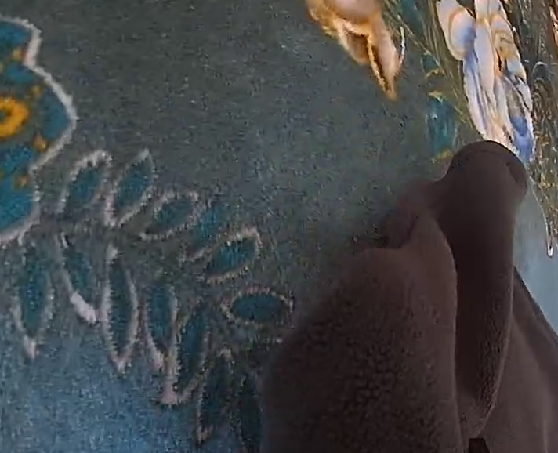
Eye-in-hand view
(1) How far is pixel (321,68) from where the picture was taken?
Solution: ~7.8 inches.
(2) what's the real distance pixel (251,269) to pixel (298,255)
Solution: ~0.9 inches.
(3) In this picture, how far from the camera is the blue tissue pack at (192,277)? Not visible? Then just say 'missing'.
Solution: missing
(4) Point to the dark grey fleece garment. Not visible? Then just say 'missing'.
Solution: (400,383)
